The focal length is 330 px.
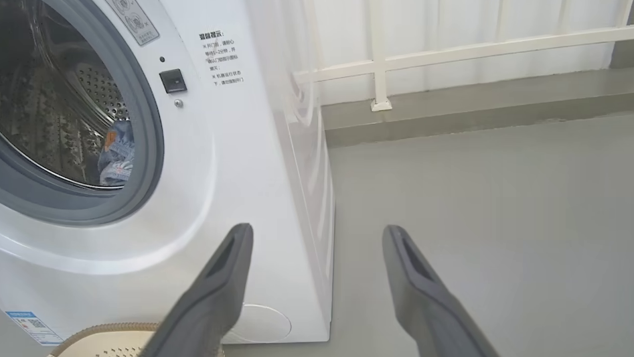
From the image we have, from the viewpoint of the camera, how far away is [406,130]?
1.133 metres

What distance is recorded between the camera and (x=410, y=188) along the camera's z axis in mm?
893

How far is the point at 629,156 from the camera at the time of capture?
2.809ft

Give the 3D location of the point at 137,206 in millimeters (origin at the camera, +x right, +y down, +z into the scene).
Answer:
(-234, 36, 416)

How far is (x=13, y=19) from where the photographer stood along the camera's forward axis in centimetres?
57.2

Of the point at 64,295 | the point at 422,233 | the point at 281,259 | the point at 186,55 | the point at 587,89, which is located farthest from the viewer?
the point at 587,89

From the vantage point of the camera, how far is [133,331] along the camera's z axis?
0.473 metres

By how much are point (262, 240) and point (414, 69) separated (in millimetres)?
1057

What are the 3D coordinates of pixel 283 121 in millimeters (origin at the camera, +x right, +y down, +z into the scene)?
(-37, -60, 357)

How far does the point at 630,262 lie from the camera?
1.913 feet

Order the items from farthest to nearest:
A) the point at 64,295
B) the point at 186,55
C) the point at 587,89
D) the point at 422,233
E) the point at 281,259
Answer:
the point at 587,89
the point at 422,233
the point at 64,295
the point at 281,259
the point at 186,55

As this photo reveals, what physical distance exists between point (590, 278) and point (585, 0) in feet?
3.126

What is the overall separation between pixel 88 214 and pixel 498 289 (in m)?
0.672

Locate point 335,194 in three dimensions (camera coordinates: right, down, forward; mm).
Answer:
(46, 46, 917)

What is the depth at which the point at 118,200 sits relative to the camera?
41.2cm

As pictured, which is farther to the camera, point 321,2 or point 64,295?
point 321,2

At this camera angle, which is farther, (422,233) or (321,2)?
(321,2)

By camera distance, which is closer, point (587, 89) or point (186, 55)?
point (186, 55)

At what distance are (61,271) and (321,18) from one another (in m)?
1.048

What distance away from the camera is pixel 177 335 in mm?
63

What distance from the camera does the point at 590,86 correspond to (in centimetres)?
110.6

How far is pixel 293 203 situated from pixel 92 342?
0.407 m

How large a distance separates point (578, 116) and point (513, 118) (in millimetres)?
199
